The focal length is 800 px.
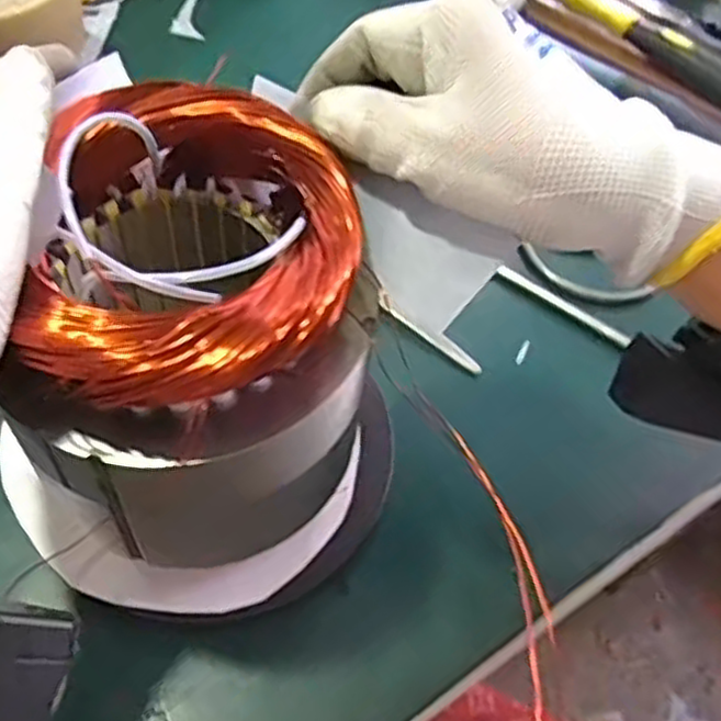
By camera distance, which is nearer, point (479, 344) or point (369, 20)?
point (369, 20)

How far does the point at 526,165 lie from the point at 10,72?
0.169m

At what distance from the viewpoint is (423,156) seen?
10.75 inches

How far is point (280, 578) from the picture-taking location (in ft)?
1.239

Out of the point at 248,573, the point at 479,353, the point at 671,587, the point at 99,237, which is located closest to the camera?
the point at 99,237

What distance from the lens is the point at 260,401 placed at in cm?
29.8

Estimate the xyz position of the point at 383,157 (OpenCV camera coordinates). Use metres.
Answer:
(0.007, -0.069, 0.282)

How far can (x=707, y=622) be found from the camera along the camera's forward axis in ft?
3.881

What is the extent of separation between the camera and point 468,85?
27.2 cm

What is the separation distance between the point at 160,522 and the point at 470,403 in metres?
0.209

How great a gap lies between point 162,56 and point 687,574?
40.04 inches

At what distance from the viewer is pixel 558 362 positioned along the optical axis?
1.582 feet

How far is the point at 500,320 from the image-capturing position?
0.489 m

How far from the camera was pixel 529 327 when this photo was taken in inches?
19.41

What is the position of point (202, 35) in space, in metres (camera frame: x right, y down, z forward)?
(-0.126, -0.255, 0.635)

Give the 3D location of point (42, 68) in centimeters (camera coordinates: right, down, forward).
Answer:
(-10.4, -9.5, 25.7)

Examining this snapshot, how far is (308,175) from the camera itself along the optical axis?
28.5 cm

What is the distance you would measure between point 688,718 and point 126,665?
100.5 centimetres

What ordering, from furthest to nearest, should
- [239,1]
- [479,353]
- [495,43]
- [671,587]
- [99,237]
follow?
[671,587]
[239,1]
[479,353]
[99,237]
[495,43]

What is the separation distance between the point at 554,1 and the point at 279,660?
529 millimetres

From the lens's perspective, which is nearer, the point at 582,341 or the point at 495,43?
the point at 495,43

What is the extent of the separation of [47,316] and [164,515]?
111 mm
